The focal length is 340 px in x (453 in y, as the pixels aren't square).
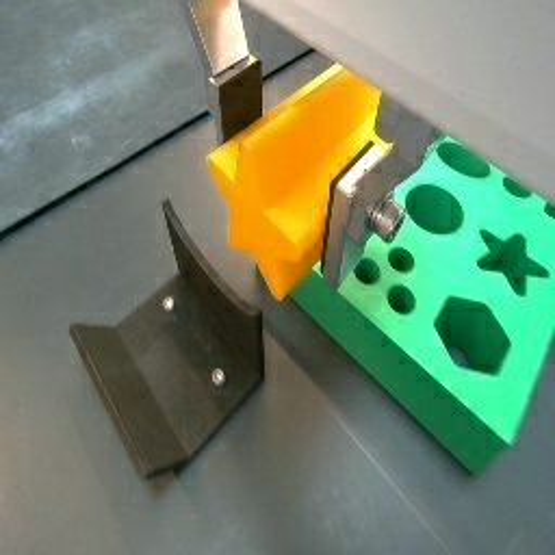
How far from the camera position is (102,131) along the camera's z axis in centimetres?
41.4

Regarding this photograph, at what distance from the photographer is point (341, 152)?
0.489 ft

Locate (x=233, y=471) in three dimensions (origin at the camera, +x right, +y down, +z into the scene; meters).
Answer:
(-0.028, 0.108, 0.251)

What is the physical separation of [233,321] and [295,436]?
8.3cm

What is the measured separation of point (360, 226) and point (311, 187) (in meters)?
0.032

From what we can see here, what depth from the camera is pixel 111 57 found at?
0.423 meters

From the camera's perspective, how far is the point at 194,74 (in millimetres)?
471

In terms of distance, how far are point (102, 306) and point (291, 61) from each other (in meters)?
0.417

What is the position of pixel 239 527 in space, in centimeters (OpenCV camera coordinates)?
(-2.2, 13.0, 23.3)

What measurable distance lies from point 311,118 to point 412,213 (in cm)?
24.6

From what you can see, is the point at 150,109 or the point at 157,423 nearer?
the point at 157,423

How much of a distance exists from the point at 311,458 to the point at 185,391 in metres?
0.107

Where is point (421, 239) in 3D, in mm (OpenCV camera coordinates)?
(131, -25, 293)

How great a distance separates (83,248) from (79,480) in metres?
0.186

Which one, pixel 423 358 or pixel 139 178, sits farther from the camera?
pixel 139 178

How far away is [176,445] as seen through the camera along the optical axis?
249mm

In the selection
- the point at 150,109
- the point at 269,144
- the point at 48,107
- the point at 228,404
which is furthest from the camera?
the point at 150,109

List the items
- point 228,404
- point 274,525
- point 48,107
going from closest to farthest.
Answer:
1. point 274,525
2. point 228,404
3. point 48,107

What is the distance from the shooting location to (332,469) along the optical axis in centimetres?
25.1

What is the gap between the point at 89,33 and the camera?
16.31 inches

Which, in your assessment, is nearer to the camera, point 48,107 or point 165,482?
point 165,482

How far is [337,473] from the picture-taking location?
0.249 meters

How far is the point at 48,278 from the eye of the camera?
342 mm
